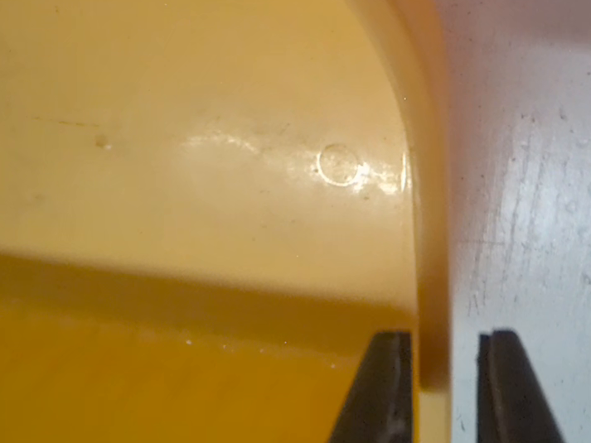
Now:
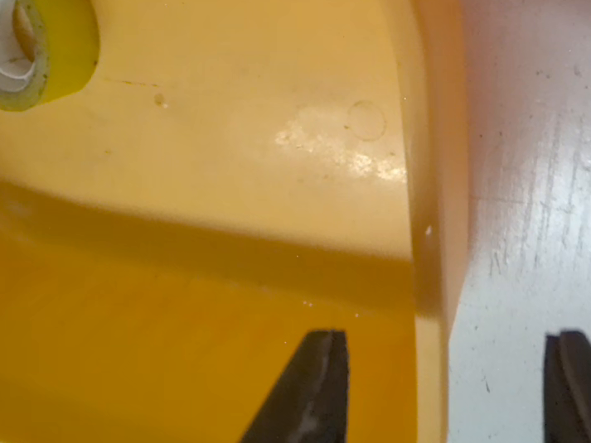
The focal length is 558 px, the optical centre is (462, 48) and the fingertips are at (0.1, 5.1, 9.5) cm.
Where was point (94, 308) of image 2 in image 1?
[24, 370]
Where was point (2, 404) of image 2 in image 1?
out of view
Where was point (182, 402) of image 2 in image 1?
out of view
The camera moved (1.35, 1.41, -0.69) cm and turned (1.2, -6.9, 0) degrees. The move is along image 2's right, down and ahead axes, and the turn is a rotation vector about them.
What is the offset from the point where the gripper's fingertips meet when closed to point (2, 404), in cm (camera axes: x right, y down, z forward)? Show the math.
In image 1: out of view, so can't triangulate
Depth ~ 17.6 cm
Right of the camera ~ -14.5 cm
Down from the camera ~ 10.5 cm
Offset = (right, down, depth) - fingertips = (-14.5, 10.5, 17.6) - (0.1, 5.1, 9.5) = (-14.6, 5.4, 8.1) cm
Between the fingers? no
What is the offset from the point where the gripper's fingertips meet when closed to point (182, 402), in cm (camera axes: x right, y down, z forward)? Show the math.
In image 1: out of view, so can't triangulate
Depth ~ 17.5 cm
Right of the camera ~ -8.8 cm
Down from the camera ~ 10.4 cm
Offset = (right, down, depth) - fingertips = (-8.8, 10.4, 17.5) - (0.1, 5.1, 9.5) = (-8.9, 5.3, 8.0) cm
Between the fingers? no
